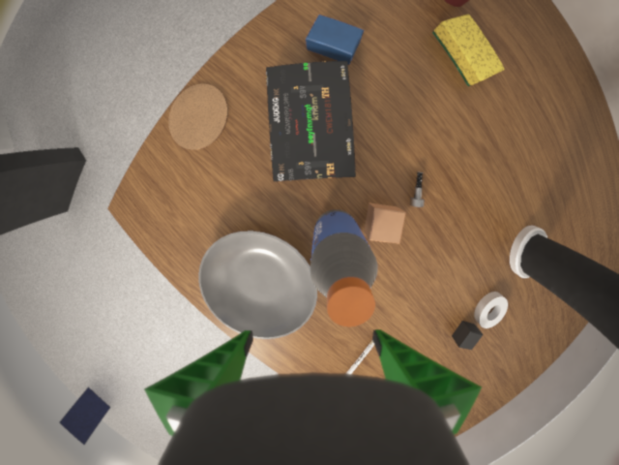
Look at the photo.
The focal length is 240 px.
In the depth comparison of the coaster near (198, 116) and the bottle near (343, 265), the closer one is the bottle.
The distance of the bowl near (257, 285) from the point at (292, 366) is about 173 millimetres.
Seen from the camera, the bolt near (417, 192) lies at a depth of 281 millimetres.
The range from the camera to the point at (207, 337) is 1144 millimetres.
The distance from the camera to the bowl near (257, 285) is 337 millimetres.
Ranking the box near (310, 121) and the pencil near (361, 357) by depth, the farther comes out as the pencil.
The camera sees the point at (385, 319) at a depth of 349 millimetres.
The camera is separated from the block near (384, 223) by 269 millimetres.
